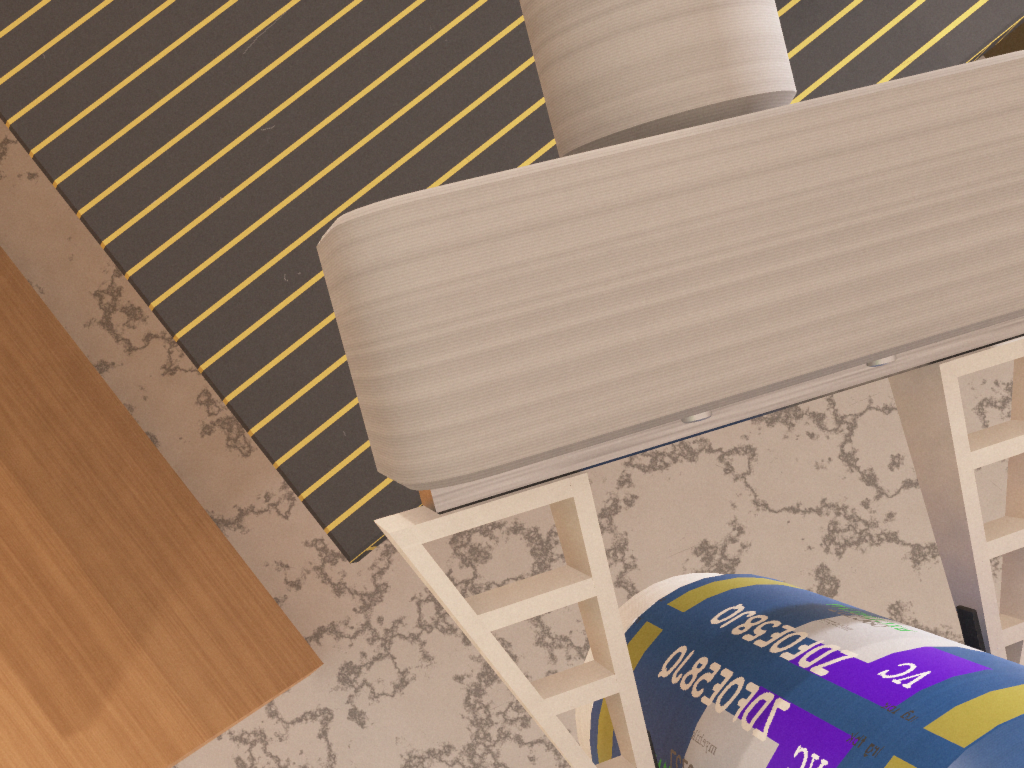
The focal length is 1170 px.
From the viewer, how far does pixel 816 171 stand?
182mm

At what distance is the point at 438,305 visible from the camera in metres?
0.167

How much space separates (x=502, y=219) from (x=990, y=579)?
0.115 metres

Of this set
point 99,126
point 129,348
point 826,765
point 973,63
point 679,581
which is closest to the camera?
point 826,765

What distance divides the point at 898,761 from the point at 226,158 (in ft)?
1.435

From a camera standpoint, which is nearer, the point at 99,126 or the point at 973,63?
the point at 973,63

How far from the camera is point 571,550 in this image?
0.199m

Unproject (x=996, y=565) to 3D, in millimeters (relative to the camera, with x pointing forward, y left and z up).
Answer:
(1283, -532, -199)

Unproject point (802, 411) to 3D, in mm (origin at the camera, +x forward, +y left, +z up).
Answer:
(1306, -324, -31)

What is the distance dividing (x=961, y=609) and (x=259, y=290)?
367 mm

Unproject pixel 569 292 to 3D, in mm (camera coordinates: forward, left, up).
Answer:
(172, -8, 13)

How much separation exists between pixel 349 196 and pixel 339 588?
829mm

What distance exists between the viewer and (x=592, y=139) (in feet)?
0.621

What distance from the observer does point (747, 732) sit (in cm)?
18.8

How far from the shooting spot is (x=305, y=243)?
0.519m

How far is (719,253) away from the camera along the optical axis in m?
0.178

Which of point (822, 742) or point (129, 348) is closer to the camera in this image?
point (822, 742)

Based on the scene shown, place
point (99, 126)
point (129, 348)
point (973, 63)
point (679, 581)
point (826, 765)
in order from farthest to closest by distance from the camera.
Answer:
point (129, 348) > point (99, 126) > point (679, 581) > point (973, 63) > point (826, 765)

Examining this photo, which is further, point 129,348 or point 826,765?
point 129,348

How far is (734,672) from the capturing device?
203 millimetres

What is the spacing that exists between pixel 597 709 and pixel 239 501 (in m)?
1.101

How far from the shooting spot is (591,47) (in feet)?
0.608

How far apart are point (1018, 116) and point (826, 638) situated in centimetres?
9.2
